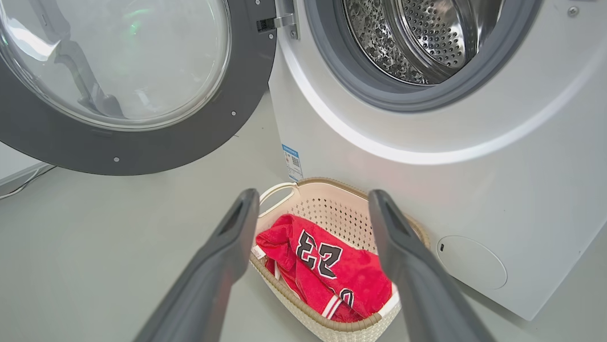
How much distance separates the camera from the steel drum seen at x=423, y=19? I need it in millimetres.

about 659 mm

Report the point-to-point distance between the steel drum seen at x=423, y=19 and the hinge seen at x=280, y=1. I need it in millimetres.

about 366 mm

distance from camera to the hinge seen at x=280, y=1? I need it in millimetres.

about 474 mm

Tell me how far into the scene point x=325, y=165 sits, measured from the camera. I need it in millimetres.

about 578 mm

